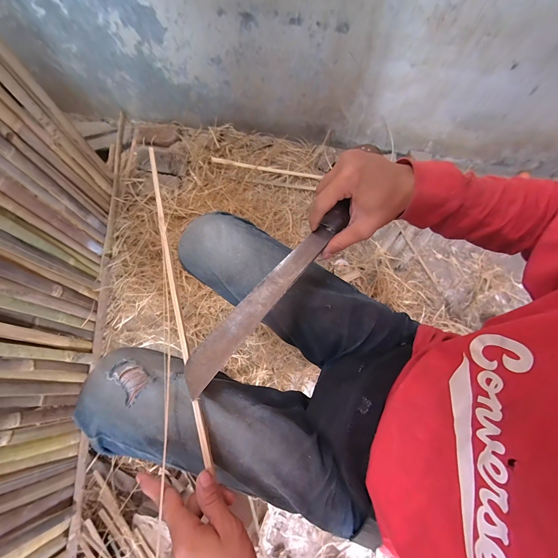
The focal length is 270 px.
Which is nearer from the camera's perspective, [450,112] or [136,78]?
[450,112]

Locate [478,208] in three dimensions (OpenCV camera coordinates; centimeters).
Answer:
(24.2, -8.5, 32.6)

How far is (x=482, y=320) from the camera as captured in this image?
2.785ft

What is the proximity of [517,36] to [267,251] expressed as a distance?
906mm

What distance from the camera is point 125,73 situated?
1043 mm

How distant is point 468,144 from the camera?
994 mm

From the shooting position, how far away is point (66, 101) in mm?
1240

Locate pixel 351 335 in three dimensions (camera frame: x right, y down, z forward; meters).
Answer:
(0.117, 0.092, 0.436)

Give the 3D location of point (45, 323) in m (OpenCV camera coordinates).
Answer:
(-0.559, 0.107, 0.644)

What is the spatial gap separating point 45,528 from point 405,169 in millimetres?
963

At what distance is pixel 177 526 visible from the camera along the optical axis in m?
0.269

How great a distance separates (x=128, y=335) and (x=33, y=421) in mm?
296

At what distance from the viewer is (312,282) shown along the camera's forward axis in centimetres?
42.4

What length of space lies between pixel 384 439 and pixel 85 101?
5.566ft

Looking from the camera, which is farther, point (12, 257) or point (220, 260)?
point (12, 257)

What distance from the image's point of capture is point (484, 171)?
3.590 ft

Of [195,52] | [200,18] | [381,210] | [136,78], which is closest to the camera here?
[381,210]

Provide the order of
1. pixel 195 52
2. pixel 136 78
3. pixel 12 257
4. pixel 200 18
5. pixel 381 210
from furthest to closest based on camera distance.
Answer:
pixel 136 78, pixel 195 52, pixel 200 18, pixel 12 257, pixel 381 210

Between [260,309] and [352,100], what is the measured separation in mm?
941

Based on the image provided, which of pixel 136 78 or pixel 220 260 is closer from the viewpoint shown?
pixel 220 260

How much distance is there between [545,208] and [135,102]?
4.665 feet

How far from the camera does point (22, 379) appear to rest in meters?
0.565

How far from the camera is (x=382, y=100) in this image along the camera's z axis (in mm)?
919
